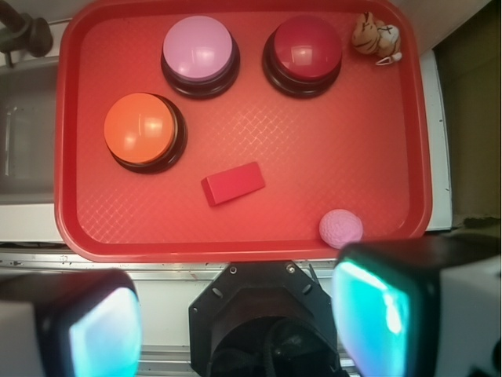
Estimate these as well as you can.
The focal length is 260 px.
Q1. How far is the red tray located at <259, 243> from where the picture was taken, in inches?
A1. 11.5in

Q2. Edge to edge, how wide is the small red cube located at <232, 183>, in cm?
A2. 3.3cm

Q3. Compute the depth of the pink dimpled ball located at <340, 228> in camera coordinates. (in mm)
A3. 271mm

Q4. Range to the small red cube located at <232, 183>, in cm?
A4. 29.2cm

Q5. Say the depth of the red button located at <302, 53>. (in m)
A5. 0.272m

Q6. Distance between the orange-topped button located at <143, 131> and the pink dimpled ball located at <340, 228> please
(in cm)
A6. 22.7cm

